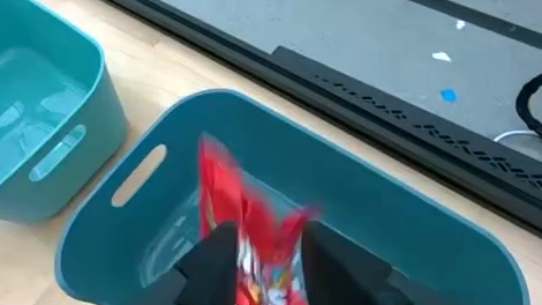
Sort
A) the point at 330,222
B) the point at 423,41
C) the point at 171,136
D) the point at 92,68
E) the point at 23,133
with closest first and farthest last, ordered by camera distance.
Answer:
the point at 171,136
the point at 330,222
the point at 92,68
the point at 23,133
the point at 423,41

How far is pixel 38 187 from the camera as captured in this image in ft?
0.766

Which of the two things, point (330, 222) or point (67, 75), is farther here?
point (67, 75)

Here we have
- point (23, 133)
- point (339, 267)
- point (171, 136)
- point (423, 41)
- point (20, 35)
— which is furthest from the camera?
point (423, 41)

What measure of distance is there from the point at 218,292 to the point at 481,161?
0.249m

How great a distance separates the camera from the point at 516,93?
1.277 metres

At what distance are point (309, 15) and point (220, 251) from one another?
59.83 inches

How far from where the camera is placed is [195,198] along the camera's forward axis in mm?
270

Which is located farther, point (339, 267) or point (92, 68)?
point (92, 68)

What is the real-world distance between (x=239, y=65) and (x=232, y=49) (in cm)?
1.8

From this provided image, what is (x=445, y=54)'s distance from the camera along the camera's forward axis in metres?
1.367

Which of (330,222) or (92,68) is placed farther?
(92,68)

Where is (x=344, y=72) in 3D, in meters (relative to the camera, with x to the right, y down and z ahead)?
(0.253, -0.280, 1.353)

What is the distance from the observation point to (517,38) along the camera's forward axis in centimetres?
138.1

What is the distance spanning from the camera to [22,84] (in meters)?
0.331

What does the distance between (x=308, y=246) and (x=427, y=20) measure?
5.073 feet

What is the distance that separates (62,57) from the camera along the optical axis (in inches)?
12.16

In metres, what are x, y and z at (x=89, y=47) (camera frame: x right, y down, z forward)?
(-0.130, -0.074, 0.258)

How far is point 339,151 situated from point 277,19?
1392 millimetres

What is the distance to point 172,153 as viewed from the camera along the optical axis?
233 mm

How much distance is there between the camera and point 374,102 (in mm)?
297

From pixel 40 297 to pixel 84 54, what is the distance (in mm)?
181

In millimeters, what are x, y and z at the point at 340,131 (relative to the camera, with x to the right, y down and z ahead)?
(53, -16, 298)
